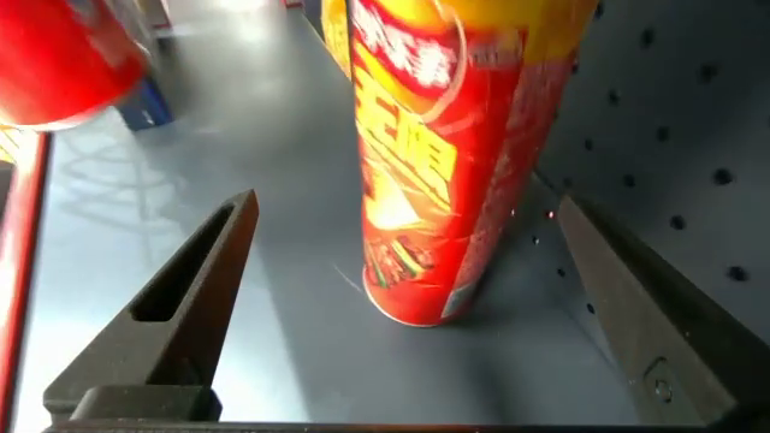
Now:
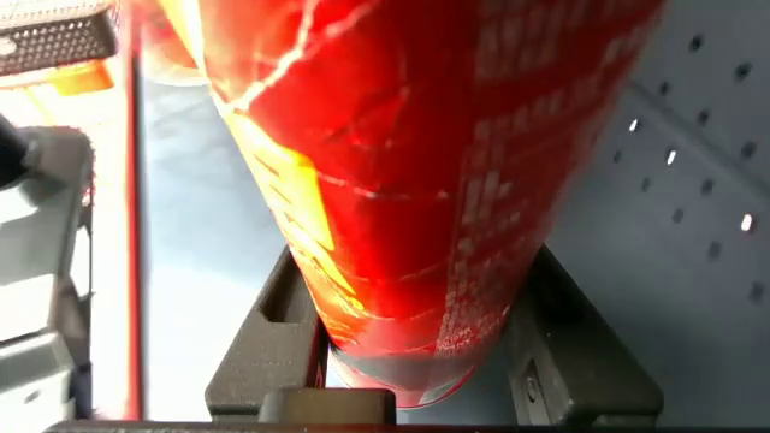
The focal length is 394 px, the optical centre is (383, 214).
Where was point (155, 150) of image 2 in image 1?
[61, 193]
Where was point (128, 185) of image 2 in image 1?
[28, 229]
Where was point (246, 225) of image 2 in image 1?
[139, 266]
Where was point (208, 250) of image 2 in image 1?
[99, 293]
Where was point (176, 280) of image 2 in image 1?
[64, 324]
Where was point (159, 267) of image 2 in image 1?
[49, 311]
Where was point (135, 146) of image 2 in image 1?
[41, 188]
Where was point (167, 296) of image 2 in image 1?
[53, 340]
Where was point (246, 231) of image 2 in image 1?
[138, 272]
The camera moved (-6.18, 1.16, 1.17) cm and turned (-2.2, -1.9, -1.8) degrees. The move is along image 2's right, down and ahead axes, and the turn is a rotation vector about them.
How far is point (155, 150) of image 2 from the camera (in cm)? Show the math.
Same point in image 1: (61, 193)
Lens distortion: small
With the camera's turn undone = (61, 193) rotated by (2.2, 1.9, 1.8) degrees = (82, 169)
Disparity in x = 82 - 155 = -73 px
Pixels from centre = 82 - 383 = -301 px
Depth = (focal length × move right - pixels from centre × move ahead) / disparity = (394 × (-6.18) - (-301) × 1.17) / (-73) = (-2434.92 - (-352.17)) / (-73) = -2082.75 / (-73) = 28.5 cm
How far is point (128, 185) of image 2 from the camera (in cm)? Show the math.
Same point in image 1: (28, 229)
Lens distortion: small
With the camera's turn undone = (28, 229) rotated by (2.2, 1.9, 1.8) degrees = (51, 203)
Disparity in x = 51 - 128 = -77 px
Pixels from centre = 51 - 383 = -332 px
Depth = (focal length × move right - pixels from centre × move ahead) / disparity = (394 × (-6.18) - (-332) × 1.17) / (-77) = (-2434.92 - (-388.44)) / (-77) = -2046.48 / (-77) = 26.6 cm
